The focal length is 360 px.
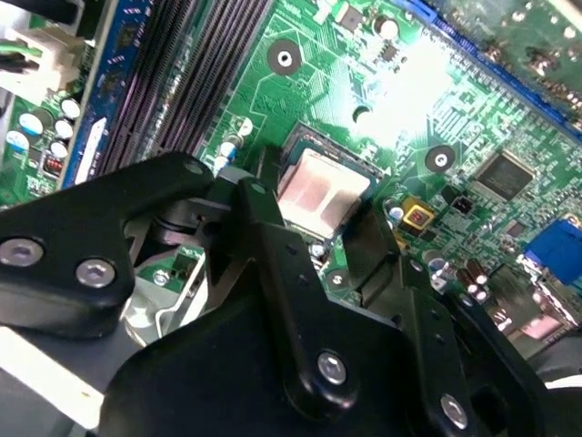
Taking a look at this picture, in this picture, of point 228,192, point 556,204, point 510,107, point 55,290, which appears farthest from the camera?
point 556,204

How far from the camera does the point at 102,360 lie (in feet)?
0.214

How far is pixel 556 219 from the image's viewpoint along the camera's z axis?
16.4 centimetres

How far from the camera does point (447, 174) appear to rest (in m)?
0.152

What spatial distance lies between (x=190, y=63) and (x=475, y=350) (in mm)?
133

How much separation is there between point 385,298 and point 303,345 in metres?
0.056

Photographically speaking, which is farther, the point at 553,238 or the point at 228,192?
the point at 553,238

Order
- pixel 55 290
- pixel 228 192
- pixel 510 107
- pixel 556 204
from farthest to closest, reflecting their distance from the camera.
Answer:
1. pixel 556 204
2. pixel 510 107
3. pixel 228 192
4. pixel 55 290

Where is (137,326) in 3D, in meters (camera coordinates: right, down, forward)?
(-0.083, 0.060, 0.195)

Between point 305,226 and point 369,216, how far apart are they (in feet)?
0.092

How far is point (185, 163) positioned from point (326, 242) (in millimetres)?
78

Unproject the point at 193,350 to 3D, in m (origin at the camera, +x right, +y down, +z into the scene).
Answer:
(-0.017, 0.024, 0.063)

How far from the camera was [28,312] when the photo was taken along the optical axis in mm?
61

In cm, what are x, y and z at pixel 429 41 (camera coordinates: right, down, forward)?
(4.9, -6.1, 12.5)

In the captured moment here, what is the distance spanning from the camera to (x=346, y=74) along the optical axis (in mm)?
131

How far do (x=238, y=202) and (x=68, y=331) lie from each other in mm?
56

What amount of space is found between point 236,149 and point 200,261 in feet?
0.193

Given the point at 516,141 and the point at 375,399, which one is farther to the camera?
the point at 516,141

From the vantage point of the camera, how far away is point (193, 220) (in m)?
0.109

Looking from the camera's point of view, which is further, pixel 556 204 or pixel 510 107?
pixel 556 204

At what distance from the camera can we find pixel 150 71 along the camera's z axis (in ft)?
0.409

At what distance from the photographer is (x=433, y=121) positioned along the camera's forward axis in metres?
0.140

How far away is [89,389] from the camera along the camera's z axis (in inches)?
2.40
